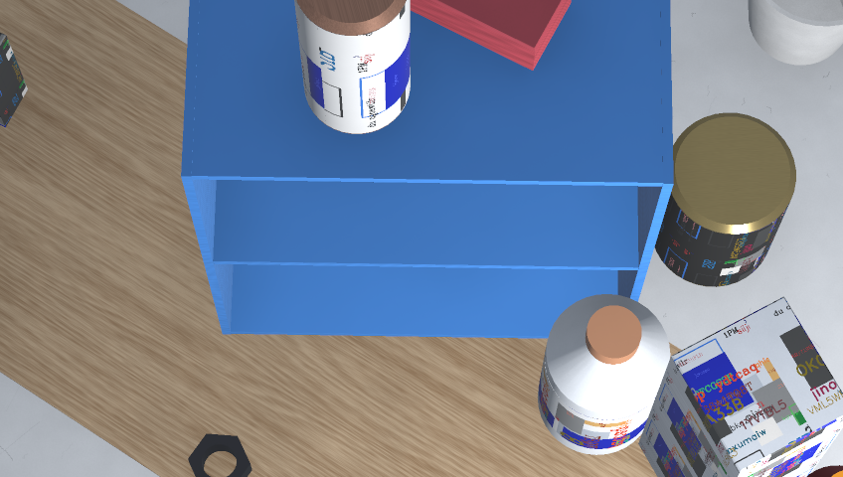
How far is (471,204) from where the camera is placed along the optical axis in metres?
1.36

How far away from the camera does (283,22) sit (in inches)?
49.16

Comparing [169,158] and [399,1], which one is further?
[169,158]

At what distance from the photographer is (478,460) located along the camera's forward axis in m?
1.47

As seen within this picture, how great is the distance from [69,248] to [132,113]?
9.5 cm

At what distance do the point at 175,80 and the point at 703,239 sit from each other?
0.35m

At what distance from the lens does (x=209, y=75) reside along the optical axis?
1.24 meters

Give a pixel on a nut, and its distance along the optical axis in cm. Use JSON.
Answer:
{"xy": [216, 445], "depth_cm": 145.4}

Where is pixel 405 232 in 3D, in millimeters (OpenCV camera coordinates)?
(-9, -4, 1360)

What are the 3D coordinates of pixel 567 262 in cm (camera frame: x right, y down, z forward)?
(8.0, 1.3, 135.5)

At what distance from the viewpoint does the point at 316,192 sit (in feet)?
4.49

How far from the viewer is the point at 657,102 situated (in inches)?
48.65

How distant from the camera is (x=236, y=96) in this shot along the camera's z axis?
123.6cm

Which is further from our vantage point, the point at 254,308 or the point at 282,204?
the point at 254,308

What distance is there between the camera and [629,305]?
54.51 inches

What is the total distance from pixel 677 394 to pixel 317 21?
1.079 feet

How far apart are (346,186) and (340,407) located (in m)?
0.17

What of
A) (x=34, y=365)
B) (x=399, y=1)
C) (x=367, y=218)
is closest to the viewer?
(x=399, y=1)
